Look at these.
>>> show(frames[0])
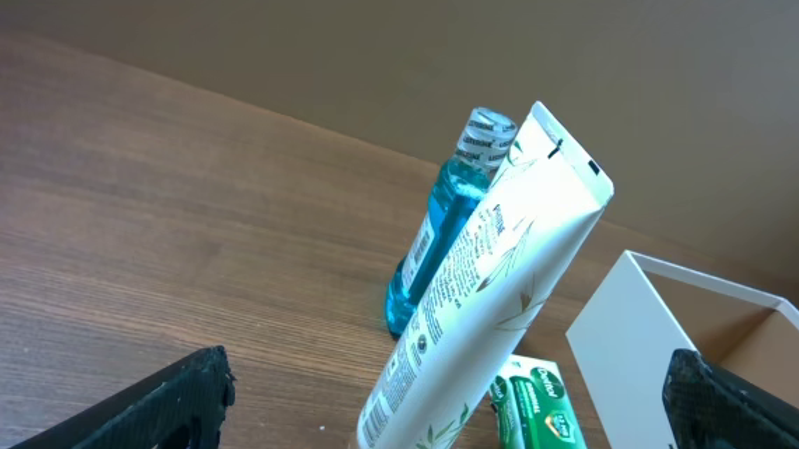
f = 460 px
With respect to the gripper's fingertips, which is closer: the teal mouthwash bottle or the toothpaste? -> the toothpaste
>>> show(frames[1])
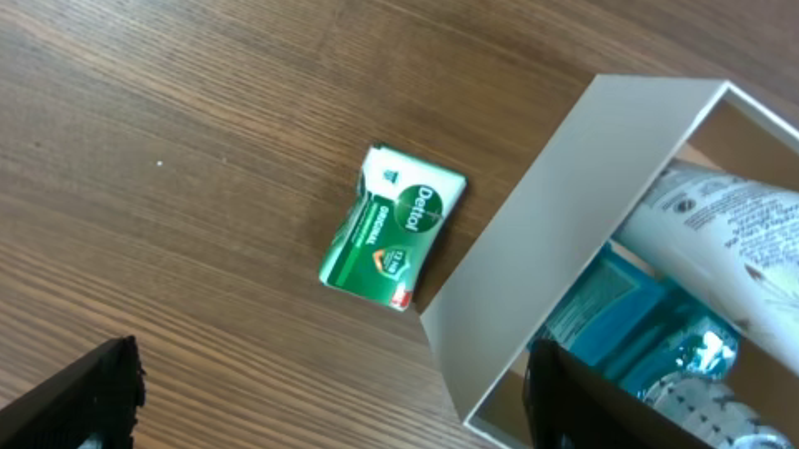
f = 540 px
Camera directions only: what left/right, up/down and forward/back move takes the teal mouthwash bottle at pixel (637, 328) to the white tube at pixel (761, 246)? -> right 2.1 cm, up 4.1 cm, back 4.3 cm
